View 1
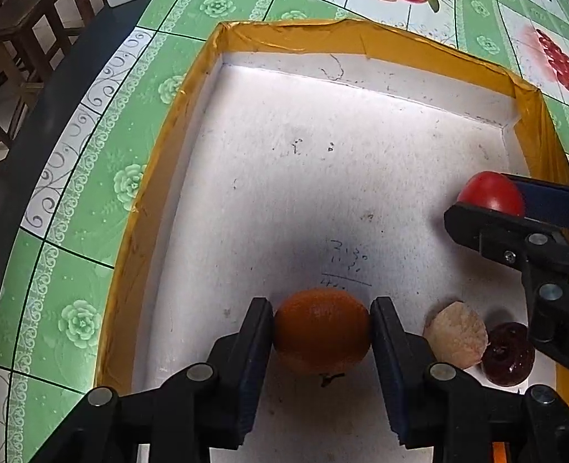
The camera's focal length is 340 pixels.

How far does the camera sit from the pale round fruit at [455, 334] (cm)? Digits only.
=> 12.5
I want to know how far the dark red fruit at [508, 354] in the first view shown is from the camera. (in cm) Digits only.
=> 11.6
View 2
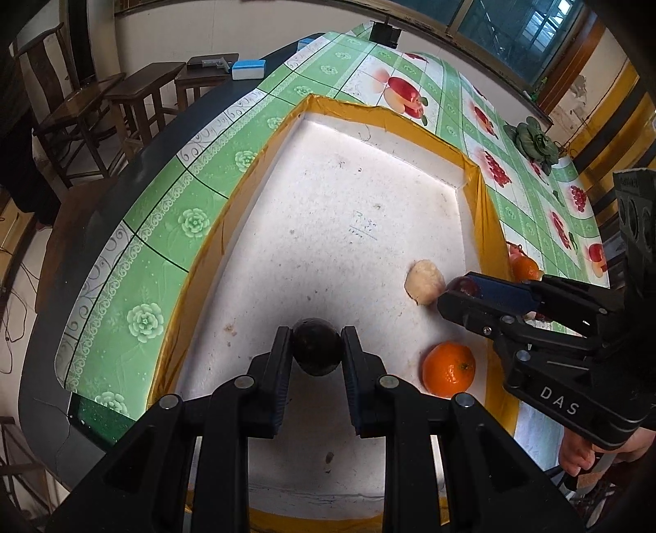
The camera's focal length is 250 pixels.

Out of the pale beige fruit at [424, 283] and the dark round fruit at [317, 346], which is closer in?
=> dark round fruit
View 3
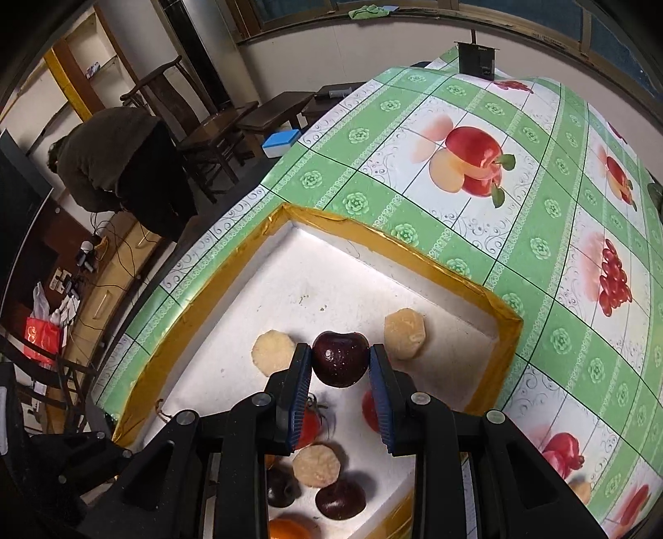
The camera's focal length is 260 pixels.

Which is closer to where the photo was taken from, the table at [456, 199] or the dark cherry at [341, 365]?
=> dark cherry
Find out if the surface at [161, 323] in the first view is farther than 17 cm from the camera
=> No
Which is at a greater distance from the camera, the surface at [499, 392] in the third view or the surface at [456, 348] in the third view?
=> surface at [456, 348] in the third view
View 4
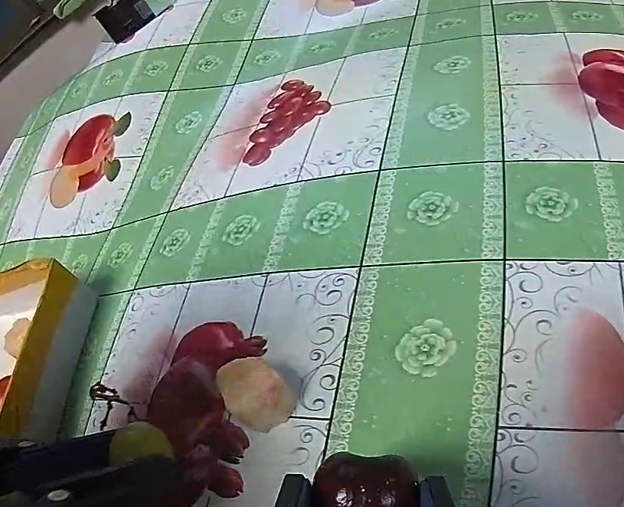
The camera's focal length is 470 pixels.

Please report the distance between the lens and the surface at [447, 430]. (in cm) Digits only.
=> 14.5
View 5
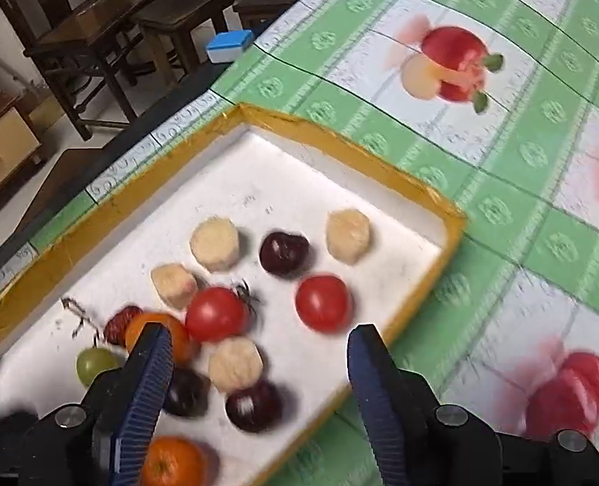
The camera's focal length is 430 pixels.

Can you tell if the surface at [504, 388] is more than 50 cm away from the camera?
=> No
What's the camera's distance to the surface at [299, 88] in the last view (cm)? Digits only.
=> 33.2
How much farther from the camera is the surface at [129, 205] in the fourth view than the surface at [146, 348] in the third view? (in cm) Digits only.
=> 14.7
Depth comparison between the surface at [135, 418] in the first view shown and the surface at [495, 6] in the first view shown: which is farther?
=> surface at [495, 6] in the first view shown
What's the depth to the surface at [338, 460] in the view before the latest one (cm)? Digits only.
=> 11.1
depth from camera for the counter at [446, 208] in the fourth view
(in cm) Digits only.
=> 20.2
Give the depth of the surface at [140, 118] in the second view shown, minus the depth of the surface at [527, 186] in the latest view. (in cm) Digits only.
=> 49.6
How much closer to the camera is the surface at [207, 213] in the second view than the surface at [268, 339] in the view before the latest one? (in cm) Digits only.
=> 4.9
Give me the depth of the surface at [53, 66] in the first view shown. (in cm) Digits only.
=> 104.0
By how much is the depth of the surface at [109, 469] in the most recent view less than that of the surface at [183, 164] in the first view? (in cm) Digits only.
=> 8.5
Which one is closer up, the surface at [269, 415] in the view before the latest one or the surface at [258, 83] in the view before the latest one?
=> surface at [269, 415] in the view before the latest one
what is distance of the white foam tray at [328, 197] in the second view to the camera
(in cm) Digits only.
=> 18.3
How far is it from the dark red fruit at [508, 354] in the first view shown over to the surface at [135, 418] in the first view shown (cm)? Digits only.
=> 13.9
